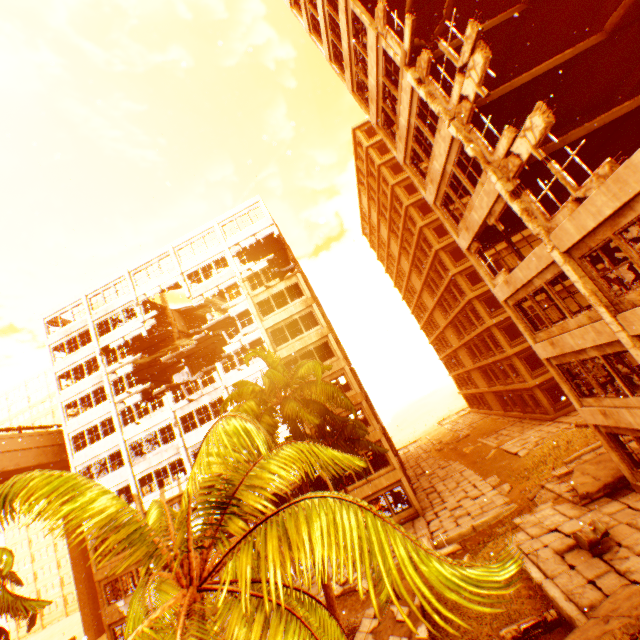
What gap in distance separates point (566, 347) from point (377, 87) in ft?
48.6

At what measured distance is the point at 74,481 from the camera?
4.04 m

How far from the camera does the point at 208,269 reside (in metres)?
32.3

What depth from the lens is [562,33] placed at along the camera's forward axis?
48.4 feet

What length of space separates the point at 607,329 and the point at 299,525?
11.1 metres

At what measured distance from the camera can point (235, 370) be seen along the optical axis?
27391 millimetres

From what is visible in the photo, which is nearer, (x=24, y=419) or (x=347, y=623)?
(x=347, y=623)

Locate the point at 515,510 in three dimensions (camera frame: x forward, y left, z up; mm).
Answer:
(17016, -10395, -10130)

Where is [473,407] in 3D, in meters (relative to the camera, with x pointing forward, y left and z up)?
(49.47, -23.73, -13.53)

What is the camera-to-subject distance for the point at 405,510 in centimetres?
2269

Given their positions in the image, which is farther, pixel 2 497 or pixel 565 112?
pixel 565 112

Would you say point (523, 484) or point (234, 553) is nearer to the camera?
point (234, 553)

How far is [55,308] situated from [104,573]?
2416 cm

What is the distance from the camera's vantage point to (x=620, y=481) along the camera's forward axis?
42.7 feet

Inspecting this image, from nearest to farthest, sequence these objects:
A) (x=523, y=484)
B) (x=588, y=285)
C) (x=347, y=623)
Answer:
(x=588, y=285) < (x=347, y=623) < (x=523, y=484)

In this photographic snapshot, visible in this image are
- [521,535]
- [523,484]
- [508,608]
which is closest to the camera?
[508,608]

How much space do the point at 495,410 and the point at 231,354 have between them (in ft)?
109

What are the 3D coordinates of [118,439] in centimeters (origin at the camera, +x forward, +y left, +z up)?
(2756, 1736, -1029)

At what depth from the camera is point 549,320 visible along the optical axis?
41.4ft

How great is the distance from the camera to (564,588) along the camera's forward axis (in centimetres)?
972

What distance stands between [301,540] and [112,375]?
31979 mm

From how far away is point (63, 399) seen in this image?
29.4m

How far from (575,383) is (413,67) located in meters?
14.7
